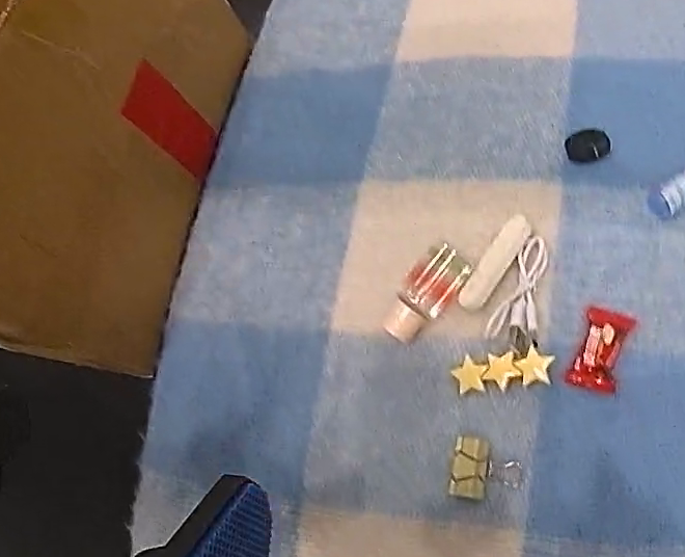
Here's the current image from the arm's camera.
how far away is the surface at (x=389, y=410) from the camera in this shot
The z-distance from the camera to the surface at (x=389, y=410) is 36.1 centimetres.
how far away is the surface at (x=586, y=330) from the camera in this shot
The z-distance from the camera to the surface at (x=586, y=330) is 32.6 centimetres.
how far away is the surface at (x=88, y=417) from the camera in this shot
The z-distance from the camera to the surface at (x=88, y=417) is 45.7 centimetres.
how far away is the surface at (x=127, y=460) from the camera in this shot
The z-distance from the camera to the surface at (x=127, y=460) is 43.1 centimetres.
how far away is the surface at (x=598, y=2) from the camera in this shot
The z-distance from the camera to the surface at (x=598, y=2) is 40.6 centimetres.
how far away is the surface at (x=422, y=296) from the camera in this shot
The z-distance from the camera to the surface at (x=422, y=296) is 37.2 centimetres.
